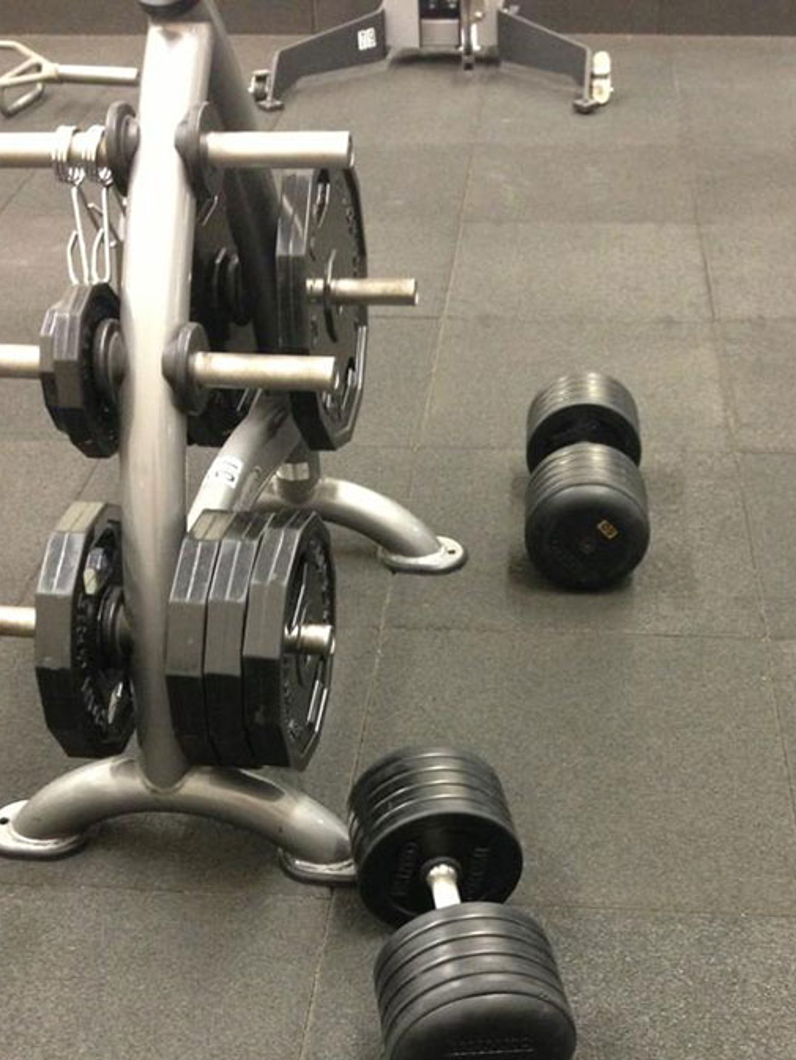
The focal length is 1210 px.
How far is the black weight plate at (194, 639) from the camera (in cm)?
148.9
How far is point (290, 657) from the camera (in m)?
1.539
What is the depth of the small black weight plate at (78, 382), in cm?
149.9
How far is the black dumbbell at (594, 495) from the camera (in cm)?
218.0
